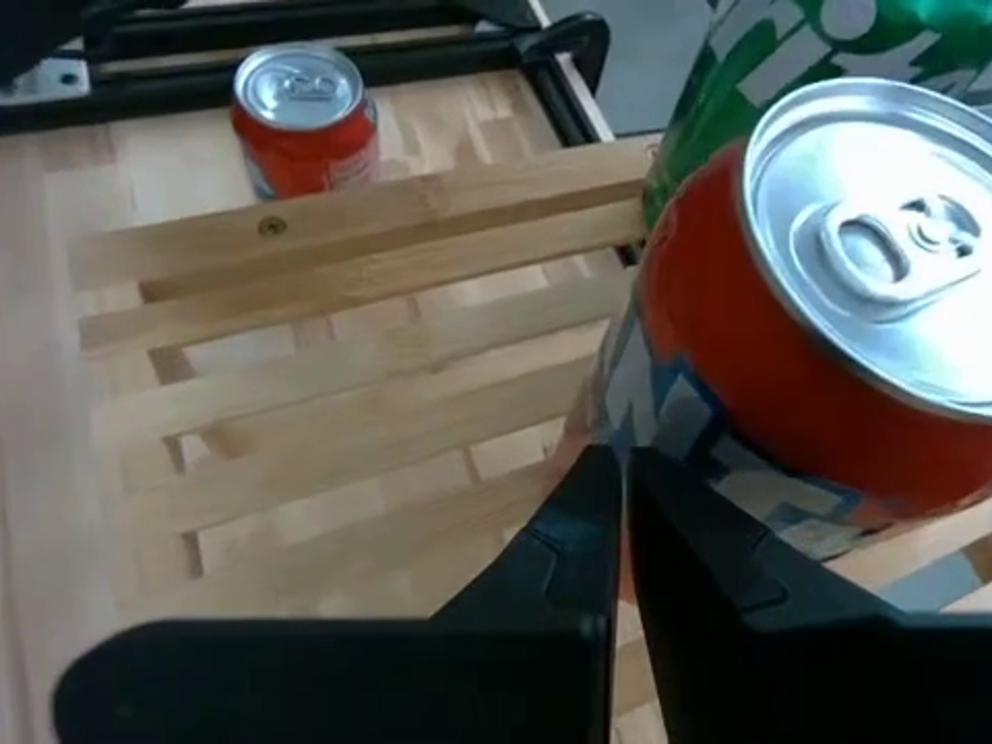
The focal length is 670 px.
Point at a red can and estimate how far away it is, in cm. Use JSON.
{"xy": [302, 110], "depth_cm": 29.6}
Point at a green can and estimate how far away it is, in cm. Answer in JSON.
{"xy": [786, 44], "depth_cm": 15.1}
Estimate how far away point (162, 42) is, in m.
0.438
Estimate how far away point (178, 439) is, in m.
0.179
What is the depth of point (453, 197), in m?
0.229
